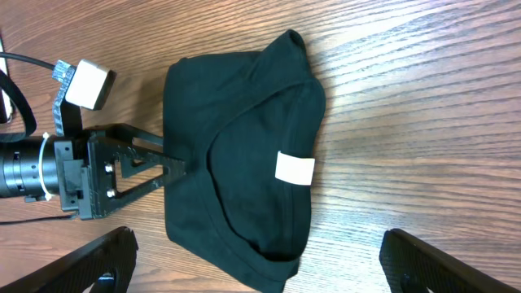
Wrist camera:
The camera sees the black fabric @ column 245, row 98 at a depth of 10.5 inches.
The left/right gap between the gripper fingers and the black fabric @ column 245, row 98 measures 0.6 inches left.
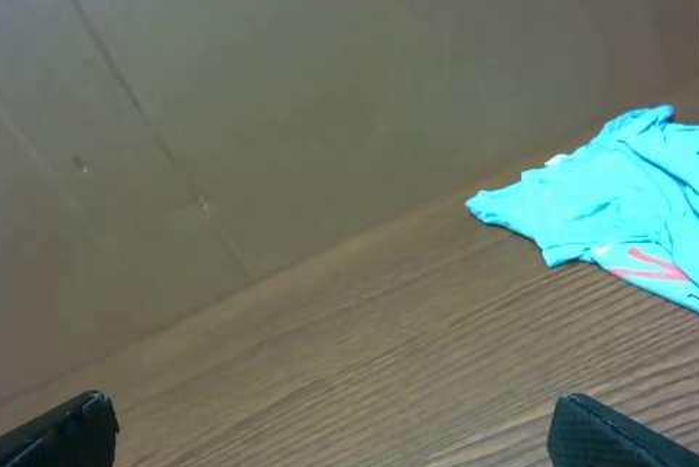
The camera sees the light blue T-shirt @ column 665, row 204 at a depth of 15.7 inches.
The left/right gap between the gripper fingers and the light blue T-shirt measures 11.2 inches right.
